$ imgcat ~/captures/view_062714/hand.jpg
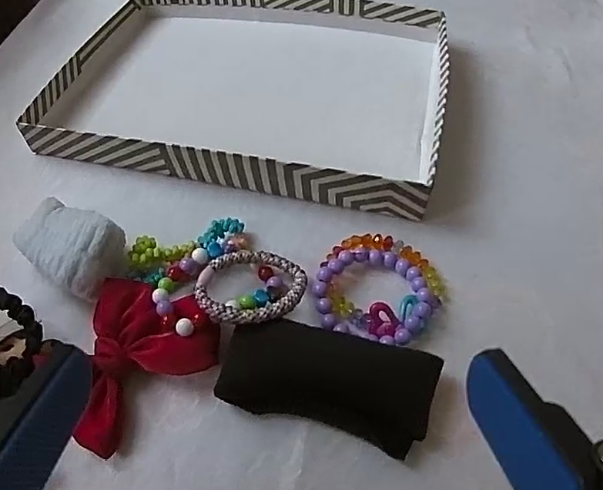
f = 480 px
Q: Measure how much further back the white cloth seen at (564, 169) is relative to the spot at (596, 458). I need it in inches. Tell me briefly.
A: Looks like 10.2 in.
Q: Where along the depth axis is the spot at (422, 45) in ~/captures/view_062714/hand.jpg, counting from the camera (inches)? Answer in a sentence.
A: It's about 16.4 in away.
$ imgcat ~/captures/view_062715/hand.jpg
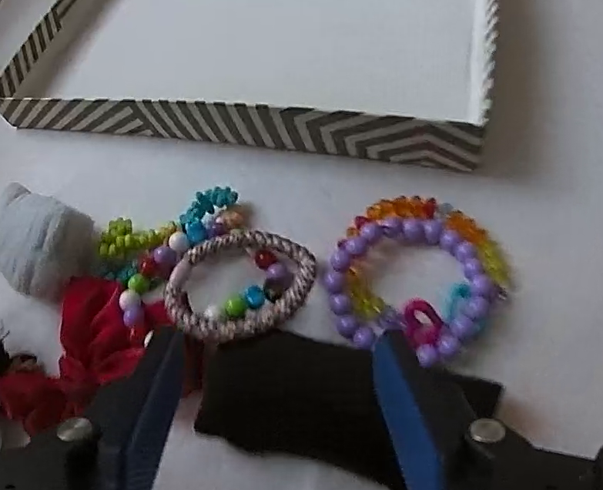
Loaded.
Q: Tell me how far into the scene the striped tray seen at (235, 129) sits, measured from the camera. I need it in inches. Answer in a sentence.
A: I'd estimate 9.2 in.
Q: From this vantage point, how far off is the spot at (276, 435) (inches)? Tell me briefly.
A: Roughly 6.5 in from the viewpoint.
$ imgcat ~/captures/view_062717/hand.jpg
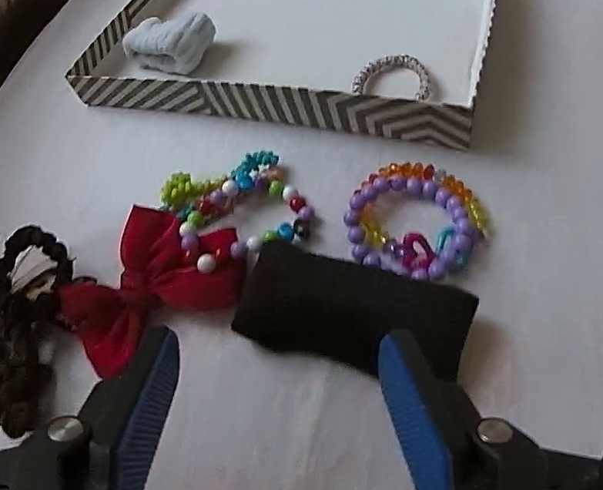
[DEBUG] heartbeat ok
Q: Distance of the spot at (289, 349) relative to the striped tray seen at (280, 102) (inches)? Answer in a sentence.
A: It comes to 6.0 in.
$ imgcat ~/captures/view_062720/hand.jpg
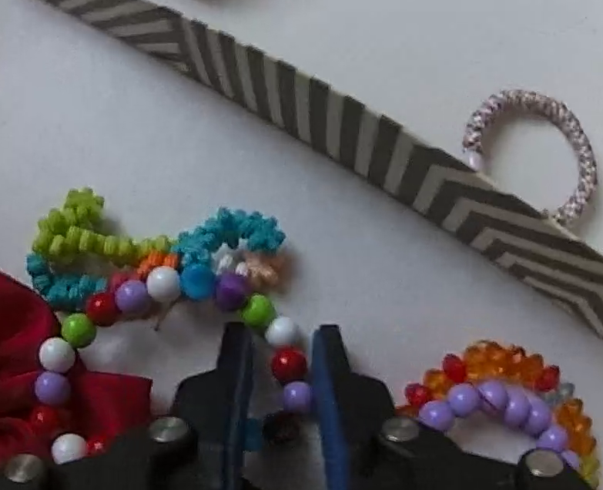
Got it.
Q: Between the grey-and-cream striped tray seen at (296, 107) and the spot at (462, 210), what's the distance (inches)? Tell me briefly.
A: Just about 2.3 in.
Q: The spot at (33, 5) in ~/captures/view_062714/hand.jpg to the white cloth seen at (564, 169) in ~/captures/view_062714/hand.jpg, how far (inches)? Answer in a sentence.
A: They're about 31.5 in apart.
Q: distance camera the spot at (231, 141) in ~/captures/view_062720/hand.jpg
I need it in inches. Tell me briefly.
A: 6.2 in, roughly.
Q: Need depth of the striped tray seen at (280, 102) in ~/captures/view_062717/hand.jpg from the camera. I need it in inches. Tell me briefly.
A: Roughly 11.2 in.
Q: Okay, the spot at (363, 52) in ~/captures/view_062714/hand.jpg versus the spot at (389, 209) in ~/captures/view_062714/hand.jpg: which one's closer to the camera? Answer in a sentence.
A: I'd say the spot at (389, 209) in ~/captures/view_062714/hand.jpg.
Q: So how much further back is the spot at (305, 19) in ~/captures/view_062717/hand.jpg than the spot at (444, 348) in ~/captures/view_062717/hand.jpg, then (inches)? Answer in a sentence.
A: That's about 6.8 in.
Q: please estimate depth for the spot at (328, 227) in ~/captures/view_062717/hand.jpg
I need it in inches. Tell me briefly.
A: Estimated at 10.3 in.
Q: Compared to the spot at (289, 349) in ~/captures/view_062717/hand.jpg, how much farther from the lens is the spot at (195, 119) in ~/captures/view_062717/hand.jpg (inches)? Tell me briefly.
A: Just about 4.1 in.
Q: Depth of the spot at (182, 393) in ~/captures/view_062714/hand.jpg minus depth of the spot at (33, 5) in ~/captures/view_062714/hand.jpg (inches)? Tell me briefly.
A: Estimated -15.0 in.
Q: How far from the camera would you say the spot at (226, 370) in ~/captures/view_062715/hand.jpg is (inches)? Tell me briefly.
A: Looks like 6.9 in.
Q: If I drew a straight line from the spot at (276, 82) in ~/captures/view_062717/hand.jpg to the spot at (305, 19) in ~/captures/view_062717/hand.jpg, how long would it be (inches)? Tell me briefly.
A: 3.2 in
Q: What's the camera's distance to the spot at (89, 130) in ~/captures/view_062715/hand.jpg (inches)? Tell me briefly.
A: 11.0 in, roughly.
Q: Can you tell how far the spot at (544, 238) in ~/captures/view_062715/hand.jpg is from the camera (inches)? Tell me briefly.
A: Roughly 7.6 in from the viewpoint.
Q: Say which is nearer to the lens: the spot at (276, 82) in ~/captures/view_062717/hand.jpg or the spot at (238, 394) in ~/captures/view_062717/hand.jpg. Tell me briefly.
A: the spot at (238, 394) in ~/captures/view_062717/hand.jpg
